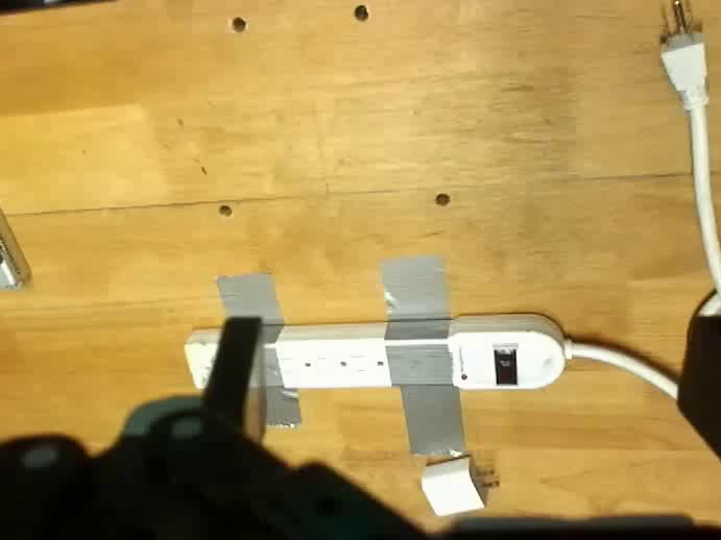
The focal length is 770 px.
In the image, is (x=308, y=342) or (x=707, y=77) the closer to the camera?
(x=707, y=77)

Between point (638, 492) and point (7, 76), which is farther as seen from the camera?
point (638, 492)

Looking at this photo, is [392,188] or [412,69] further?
[392,188]

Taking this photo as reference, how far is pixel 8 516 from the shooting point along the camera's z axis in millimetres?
91

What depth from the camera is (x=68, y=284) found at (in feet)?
2.082

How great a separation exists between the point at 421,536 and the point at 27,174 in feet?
1.902

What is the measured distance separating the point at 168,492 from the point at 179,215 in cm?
49.0

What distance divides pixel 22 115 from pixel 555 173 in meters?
0.383

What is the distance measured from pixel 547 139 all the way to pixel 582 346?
0.514 ft

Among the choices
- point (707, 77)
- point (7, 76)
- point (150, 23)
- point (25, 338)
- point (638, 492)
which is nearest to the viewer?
point (707, 77)

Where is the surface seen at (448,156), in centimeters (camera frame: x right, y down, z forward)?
(5.8, -7.5, 51.8)

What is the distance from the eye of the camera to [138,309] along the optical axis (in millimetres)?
631

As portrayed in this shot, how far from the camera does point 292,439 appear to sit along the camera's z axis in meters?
0.665

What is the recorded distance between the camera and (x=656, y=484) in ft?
2.014

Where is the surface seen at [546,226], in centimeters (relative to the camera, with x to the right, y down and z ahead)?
(12.7, -2.9, 52.7)

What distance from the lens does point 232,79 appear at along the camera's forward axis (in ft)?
1.711

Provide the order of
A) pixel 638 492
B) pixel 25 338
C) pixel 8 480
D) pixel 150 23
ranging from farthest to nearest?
pixel 25 338, pixel 638 492, pixel 150 23, pixel 8 480

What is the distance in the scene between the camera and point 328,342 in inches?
22.90

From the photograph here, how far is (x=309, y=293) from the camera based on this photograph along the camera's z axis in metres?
0.592

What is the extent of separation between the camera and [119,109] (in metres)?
0.549

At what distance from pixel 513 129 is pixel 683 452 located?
295 millimetres

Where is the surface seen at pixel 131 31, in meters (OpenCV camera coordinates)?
(-0.153, -0.159, 0.519)

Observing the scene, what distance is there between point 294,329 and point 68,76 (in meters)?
0.246
